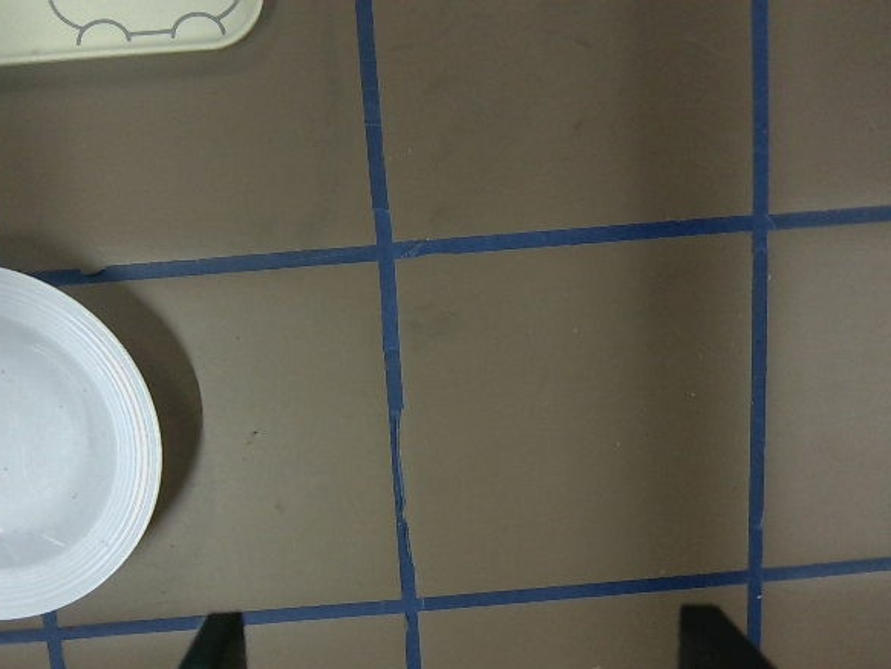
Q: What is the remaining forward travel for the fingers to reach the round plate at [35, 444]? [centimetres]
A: Roughly 29.8 cm.
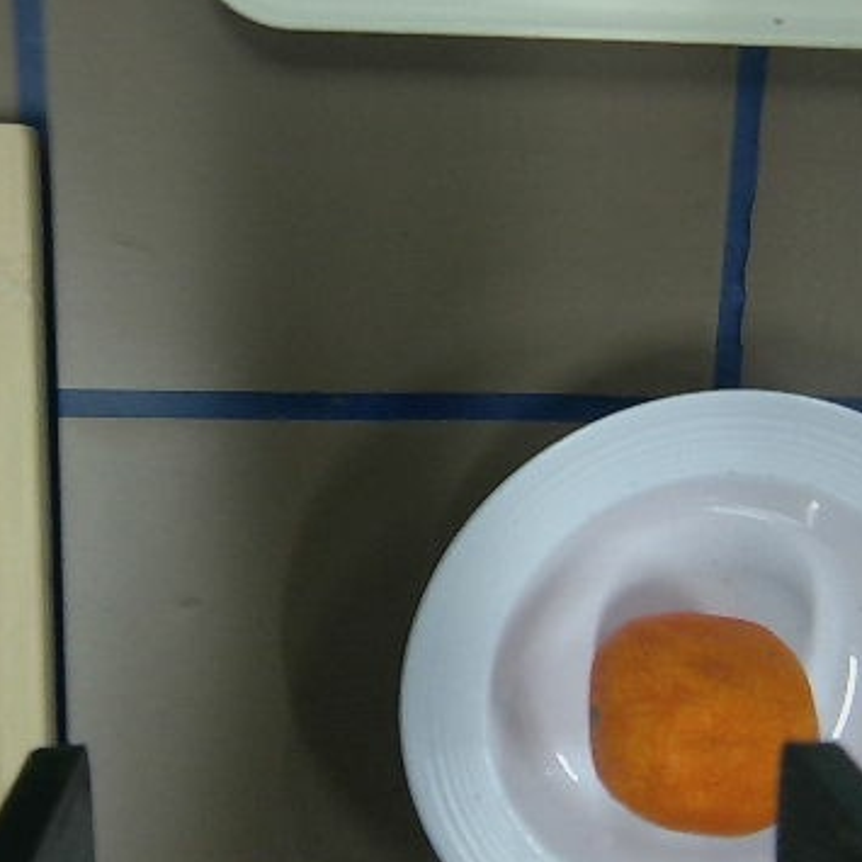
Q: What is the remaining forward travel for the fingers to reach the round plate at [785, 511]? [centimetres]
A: Roughly 24.1 cm.
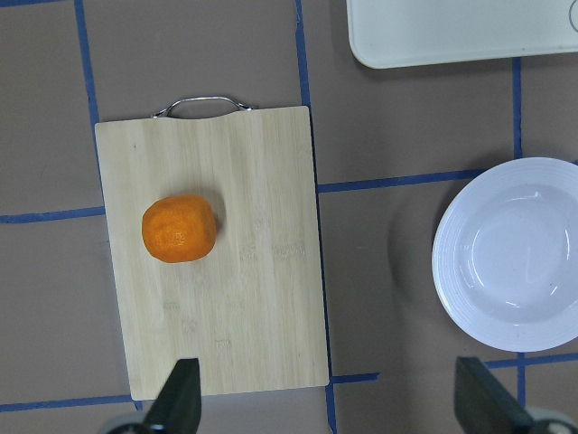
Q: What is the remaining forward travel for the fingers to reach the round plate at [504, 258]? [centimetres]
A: Roughly 34.0 cm.
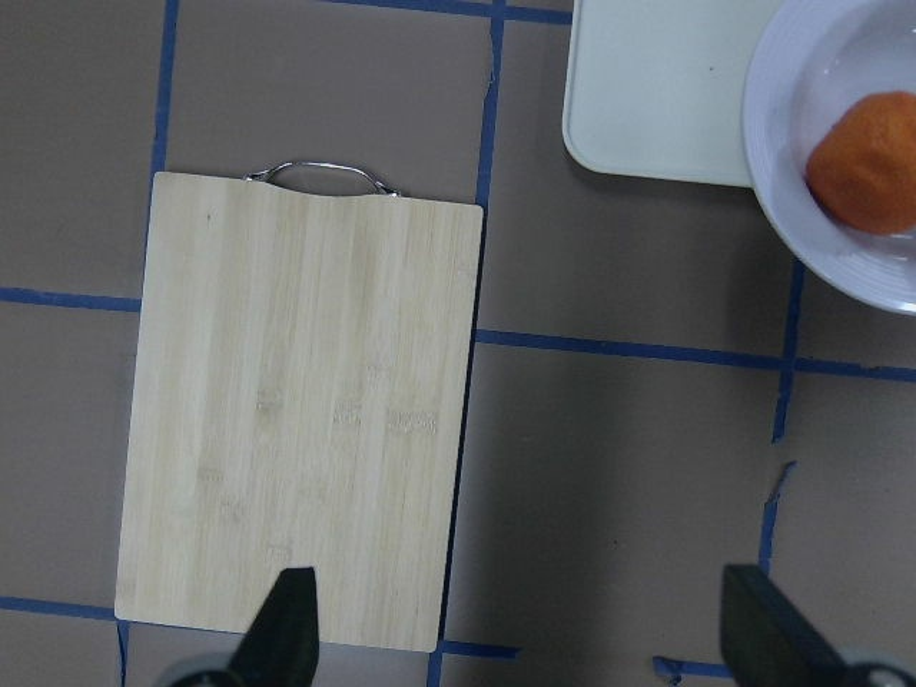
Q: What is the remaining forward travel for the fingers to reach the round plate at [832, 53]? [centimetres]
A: Roughly 27.2 cm.
